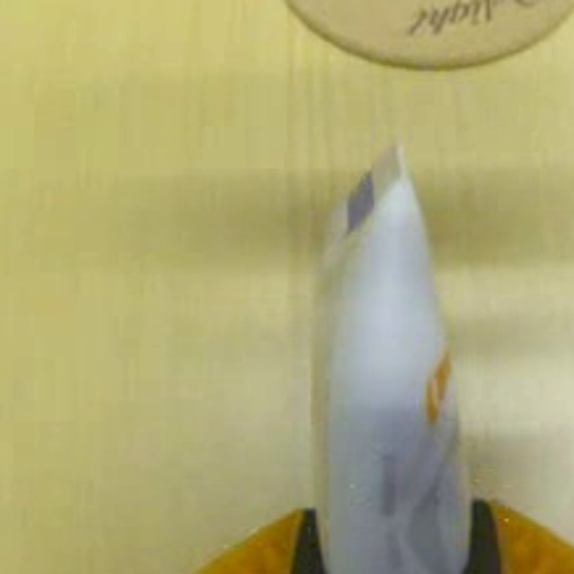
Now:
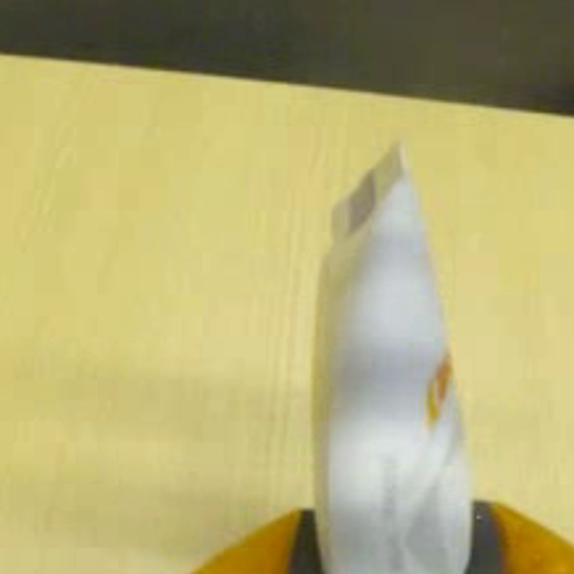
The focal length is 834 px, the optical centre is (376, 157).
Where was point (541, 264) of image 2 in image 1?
out of view
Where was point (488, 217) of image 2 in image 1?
out of view
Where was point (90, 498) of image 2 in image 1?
out of view
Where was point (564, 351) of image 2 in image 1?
out of view
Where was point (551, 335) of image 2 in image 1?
out of view
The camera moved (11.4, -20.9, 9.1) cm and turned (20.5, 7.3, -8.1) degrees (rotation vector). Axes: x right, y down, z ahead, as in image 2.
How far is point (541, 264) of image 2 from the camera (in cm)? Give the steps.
Same point in image 1: out of view, so can't triangulate
Depth ≈ 36.2 cm
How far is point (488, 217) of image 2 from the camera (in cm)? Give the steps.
Same point in image 1: out of view, so can't triangulate
Depth ≈ 37.8 cm
